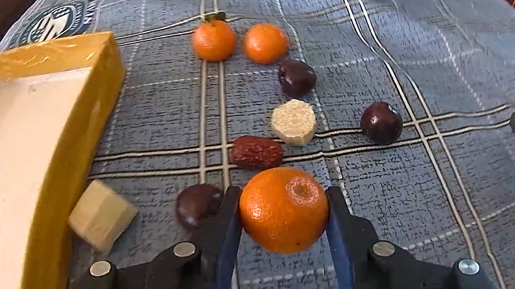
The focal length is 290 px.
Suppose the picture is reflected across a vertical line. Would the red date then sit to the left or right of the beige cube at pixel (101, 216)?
left
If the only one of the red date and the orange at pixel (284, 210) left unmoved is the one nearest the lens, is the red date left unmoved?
no
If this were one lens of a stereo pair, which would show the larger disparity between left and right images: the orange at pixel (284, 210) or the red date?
the orange
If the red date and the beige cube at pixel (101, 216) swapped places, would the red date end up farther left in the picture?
yes
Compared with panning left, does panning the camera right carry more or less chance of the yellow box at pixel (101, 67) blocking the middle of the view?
less
